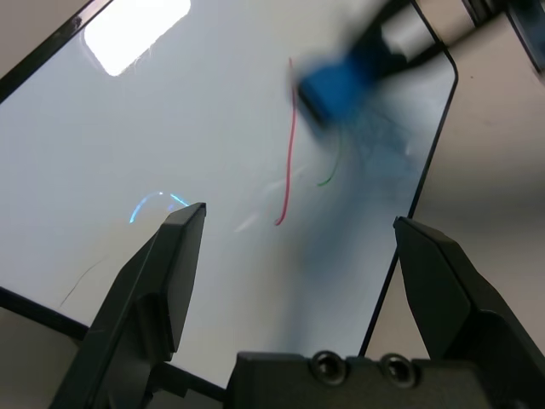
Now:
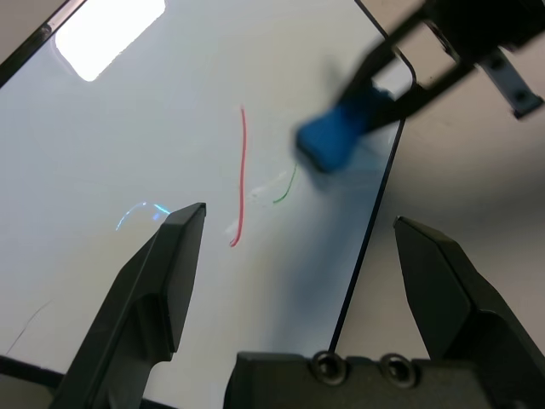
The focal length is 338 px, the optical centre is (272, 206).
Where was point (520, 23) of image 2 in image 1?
out of view
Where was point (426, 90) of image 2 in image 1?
moved
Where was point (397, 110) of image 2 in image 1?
moved
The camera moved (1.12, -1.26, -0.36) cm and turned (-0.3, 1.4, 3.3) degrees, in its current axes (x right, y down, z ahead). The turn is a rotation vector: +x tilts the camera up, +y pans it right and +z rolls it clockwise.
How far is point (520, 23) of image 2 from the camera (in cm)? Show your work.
Match in image 1: out of view, so can't triangulate
Estimated depth ≈ 16.1 cm
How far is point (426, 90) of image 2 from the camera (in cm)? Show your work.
Match in image 1: it moved, so can't triangulate
Estimated depth ≈ 19.6 cm
